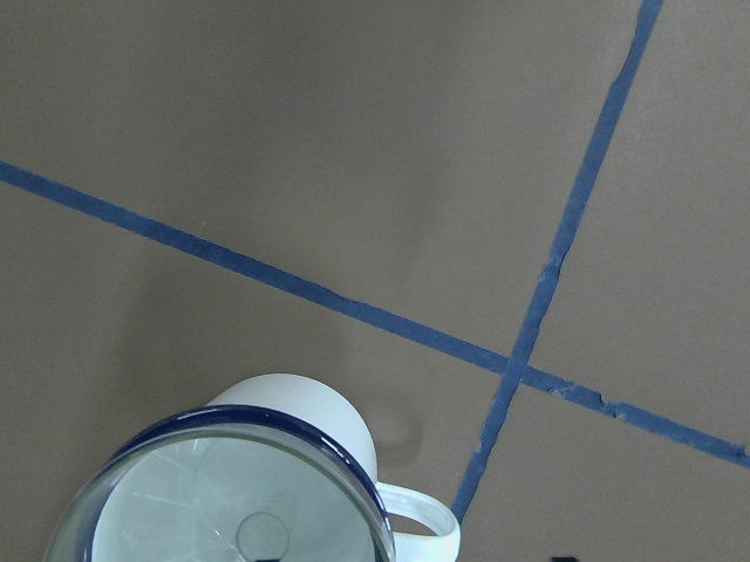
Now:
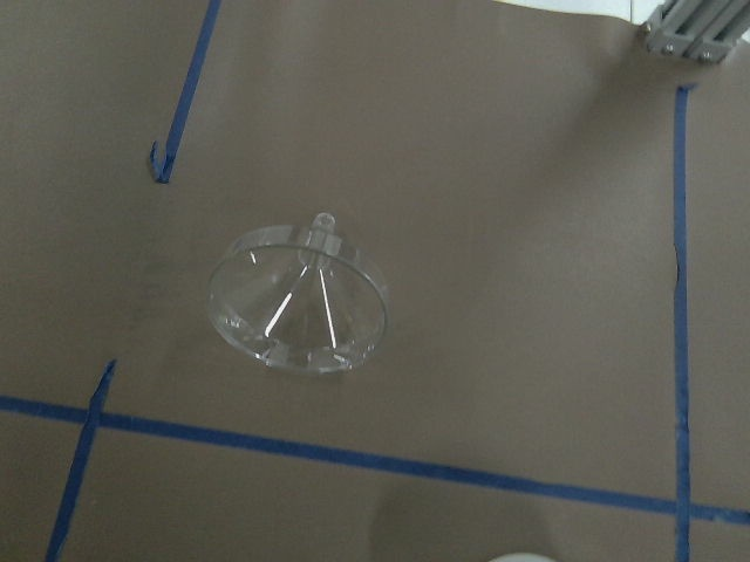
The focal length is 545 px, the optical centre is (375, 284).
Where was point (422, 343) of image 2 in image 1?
[232, 86]
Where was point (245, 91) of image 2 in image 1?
out of view
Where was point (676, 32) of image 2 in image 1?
out of view
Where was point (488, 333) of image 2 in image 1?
[326, 91]
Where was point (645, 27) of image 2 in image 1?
out of view
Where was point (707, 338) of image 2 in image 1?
[633, 165]
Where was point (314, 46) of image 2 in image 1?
out of view
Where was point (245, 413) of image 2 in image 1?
out of view
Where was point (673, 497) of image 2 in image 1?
[506, 352]
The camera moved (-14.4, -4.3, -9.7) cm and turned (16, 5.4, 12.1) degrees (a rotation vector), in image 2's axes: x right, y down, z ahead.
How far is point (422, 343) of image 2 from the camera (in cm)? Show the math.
Same point in image 1: (232, 86)
Lens distortion: small
Corrected for the turn = (232, 86) rotated by (-16, -5.4, -12.1) degrees = (162, 280)
Parallax in x = 162 − 422 = -260 px
Pixels from centre = 162 − 375 = -213 px
Depth = (focal length × move right − pixels from centre × move ahead) / parallax = (545 × (-14.4) − (-213) × (-9.7)) / (-260) = (-7848 − 2066.1) / (-260) = -9914.1 / (-260) = 38.1 cm
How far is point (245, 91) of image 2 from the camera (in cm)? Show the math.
Same point in image 1: out of view, so can't triangulate
Estimated depth ≈ 42.8 cm
